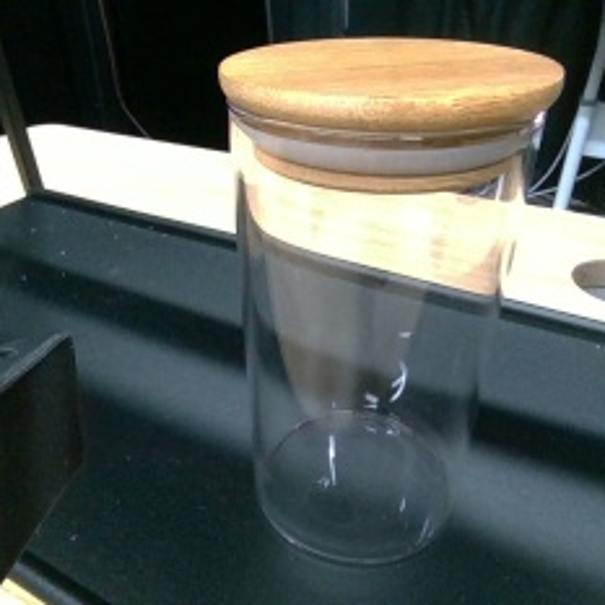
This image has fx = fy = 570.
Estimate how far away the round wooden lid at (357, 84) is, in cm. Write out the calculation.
Physical size ≈ 6.0 cm
Endpoints: (222, 84), (559, 84)
Size in pixels = 559 - 222 = 337 px
Distance = focal length · physical size / size in pixels = 570 · 6.0 / 337 = 10.1 cm
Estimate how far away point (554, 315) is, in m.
0.25
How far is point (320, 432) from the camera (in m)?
0.14
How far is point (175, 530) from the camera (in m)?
0.17
